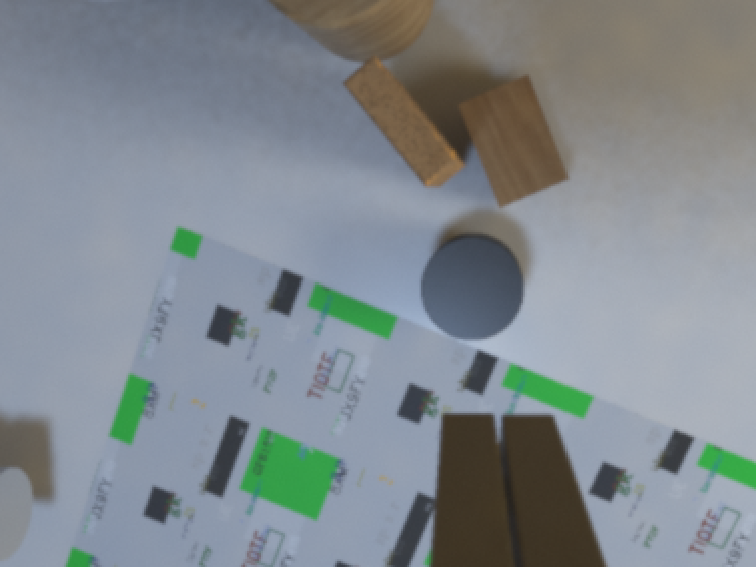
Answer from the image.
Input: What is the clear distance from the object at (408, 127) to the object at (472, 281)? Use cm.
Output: 1.7
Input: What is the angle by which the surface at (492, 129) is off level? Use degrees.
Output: 0
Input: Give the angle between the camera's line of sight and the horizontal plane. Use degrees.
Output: 80
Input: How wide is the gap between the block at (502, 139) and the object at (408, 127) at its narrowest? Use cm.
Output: 0.5
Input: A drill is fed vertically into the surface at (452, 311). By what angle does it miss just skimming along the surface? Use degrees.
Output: 90
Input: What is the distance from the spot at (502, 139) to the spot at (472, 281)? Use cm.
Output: 4.4
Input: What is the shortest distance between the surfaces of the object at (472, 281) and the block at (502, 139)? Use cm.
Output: 0.9
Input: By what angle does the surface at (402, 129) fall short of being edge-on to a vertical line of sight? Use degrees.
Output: 90
